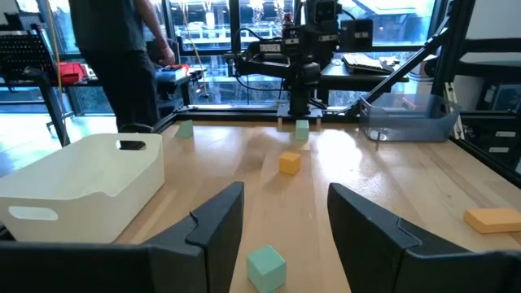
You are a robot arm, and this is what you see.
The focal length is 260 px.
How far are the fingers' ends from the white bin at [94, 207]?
28.3 cm
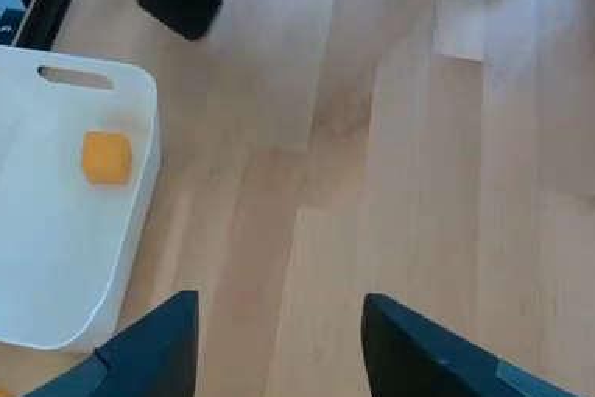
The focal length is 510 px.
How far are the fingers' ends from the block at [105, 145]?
31.3 cm
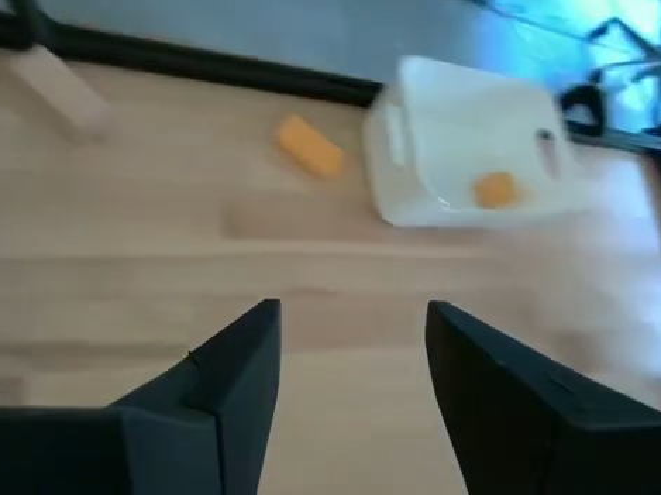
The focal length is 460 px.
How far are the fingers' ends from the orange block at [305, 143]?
33.4 cm
